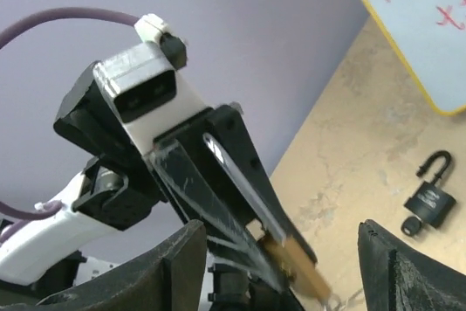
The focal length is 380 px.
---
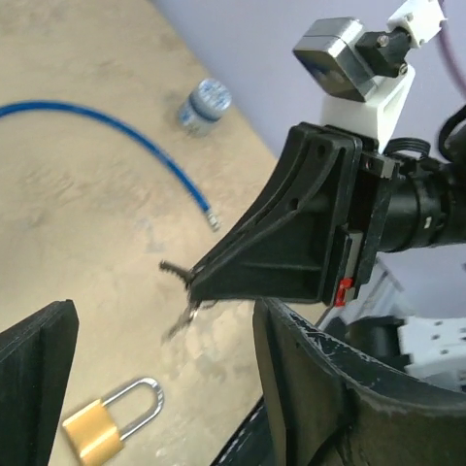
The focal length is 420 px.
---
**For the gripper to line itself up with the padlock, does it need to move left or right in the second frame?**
left

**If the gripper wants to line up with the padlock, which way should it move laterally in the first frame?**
right

